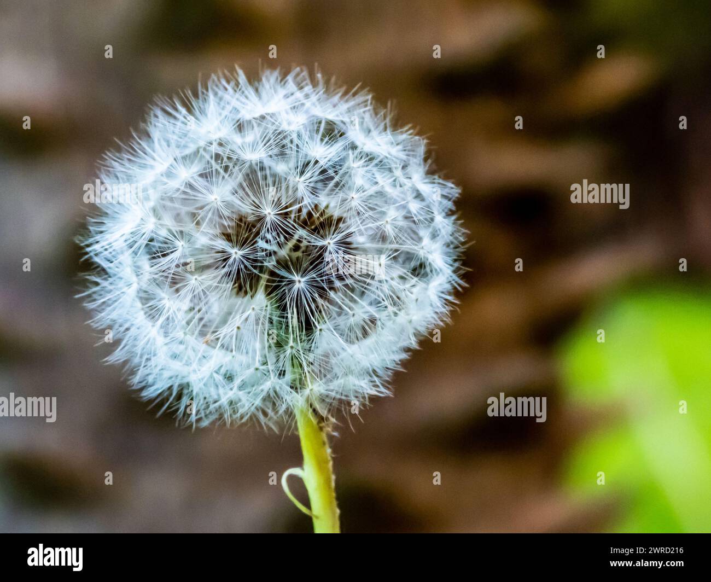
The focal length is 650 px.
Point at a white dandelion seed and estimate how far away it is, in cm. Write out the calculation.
Pixel: (270, 248)
Edge pixels: (94, 319), (449, 182)
Apparent size = √((449 − 94)² + (319 − 182)²) = 381 px
Actual size ≈ 4.2 cm
Depth = focal length × actual size / apparent size = 650 × 4.2 / 381 = 7.2 cm
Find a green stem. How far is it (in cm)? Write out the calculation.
Pixel: (319, 473)
Edge pixels: (304, 407), (328, 533)
Apparent size = √((328 − 304)² + (533 − 407)²) = 128 px
Actual size ≈ 1.5 cm
Depth = focal length × actual size / apparent size = 650 × 1.5 / 128 = 7.6 cm
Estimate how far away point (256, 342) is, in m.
0.069
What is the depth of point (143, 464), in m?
0.079
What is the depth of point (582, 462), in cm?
8.2
